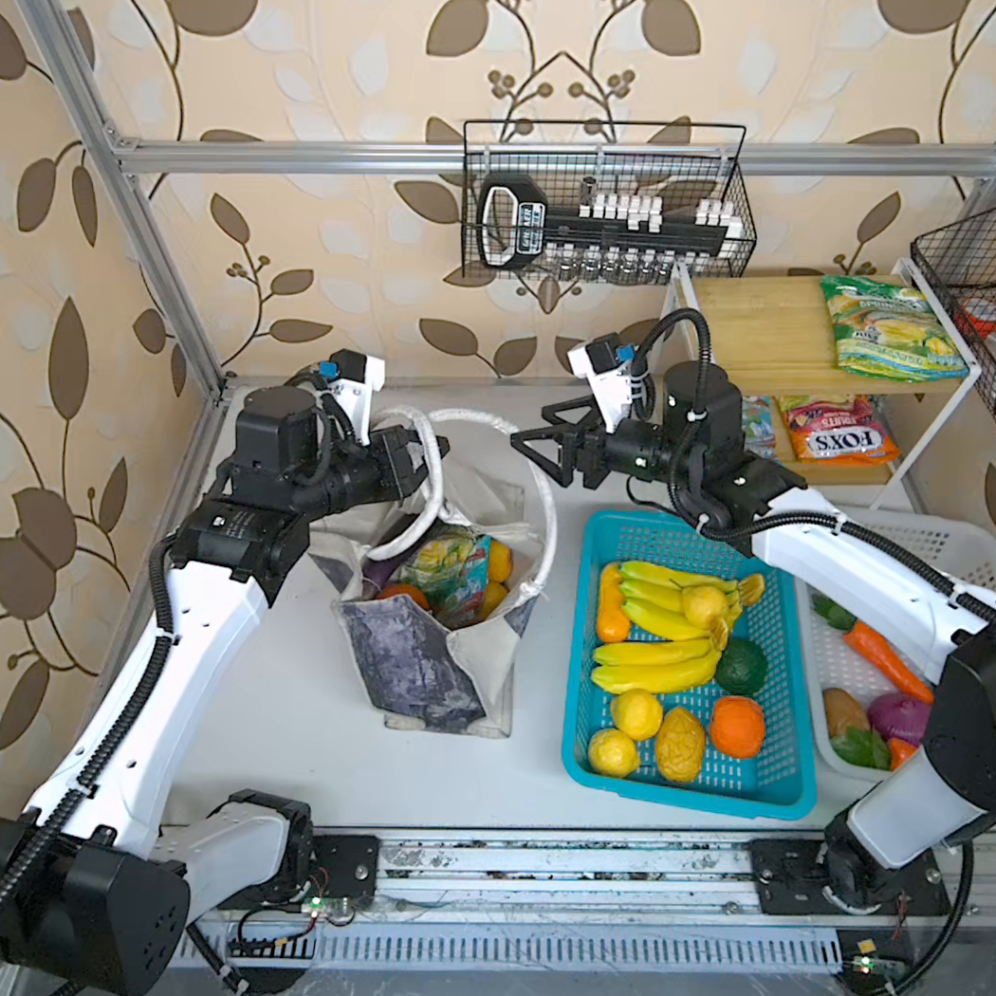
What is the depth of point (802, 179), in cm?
97.0
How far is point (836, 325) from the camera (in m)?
0.81
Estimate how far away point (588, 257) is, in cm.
88.1
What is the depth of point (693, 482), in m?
0.64
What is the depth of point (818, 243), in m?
1.05
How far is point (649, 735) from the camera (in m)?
0.82
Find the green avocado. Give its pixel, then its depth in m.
(743, 666), 0.842 m
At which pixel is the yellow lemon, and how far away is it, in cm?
(639, 713), 81.9 cm
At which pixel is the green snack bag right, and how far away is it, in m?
(881, 328), 0.774 m
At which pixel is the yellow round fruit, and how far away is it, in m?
(612, 754), 0.789 m
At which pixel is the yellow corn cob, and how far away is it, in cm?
(681, 740), 80.2 cm
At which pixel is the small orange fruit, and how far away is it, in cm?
(614, 623), 89.8 cm
